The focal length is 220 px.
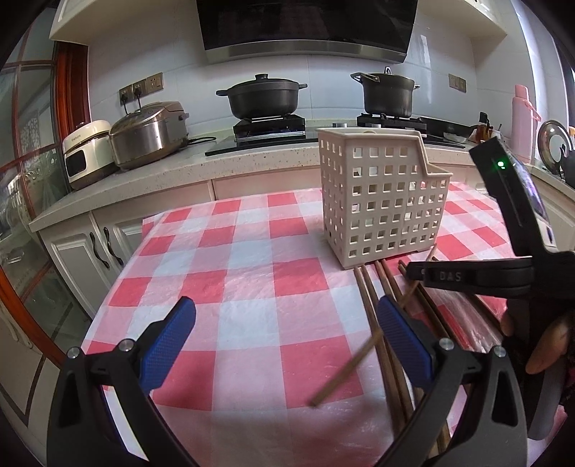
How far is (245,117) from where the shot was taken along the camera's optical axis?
1.991 feet

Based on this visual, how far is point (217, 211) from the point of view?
42.9 cm

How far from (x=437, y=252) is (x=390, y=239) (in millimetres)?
91

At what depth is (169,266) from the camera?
0.28 metres

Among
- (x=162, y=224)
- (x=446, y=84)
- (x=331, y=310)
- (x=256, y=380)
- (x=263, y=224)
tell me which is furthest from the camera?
(x=446, y=84)

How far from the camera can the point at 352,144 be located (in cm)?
17.2

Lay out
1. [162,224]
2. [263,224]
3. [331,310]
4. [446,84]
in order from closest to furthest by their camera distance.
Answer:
[331,310]
[263,224]
[162,224]
[446,84]

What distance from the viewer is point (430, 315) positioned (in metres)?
0.17

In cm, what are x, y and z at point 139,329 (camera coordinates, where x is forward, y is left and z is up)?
(18.6, 15.9, -10.0)

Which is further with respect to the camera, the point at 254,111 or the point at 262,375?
the point at 254,111

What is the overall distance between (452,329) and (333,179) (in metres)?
0.20

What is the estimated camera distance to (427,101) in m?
0.90

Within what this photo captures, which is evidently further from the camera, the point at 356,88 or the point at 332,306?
the point at 356,88

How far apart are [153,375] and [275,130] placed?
0.67 metres

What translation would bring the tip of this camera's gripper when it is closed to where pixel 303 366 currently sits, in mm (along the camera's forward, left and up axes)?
(22, -13, -68)

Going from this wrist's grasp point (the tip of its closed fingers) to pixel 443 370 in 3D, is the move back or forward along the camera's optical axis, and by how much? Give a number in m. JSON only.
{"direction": "back", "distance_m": 0.081}

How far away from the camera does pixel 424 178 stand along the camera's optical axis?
0.20 m

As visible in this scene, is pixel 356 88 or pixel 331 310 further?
pixel 356 88

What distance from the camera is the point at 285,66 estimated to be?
2.581ft

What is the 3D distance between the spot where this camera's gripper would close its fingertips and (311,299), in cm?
9.2

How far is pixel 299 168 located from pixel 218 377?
409 millimetres

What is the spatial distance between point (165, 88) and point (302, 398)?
117.3 centimetres

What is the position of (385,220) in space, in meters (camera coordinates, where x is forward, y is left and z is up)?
(0.221, -0.106, 0.018)

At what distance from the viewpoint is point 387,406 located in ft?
0.36

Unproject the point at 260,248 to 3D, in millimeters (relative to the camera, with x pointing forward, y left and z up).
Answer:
(300, 35, -17)

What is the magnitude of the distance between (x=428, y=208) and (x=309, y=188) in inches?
11.76

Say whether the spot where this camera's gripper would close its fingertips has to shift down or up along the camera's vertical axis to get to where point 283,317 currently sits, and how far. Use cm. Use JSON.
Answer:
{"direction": "down", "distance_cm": 4.1}
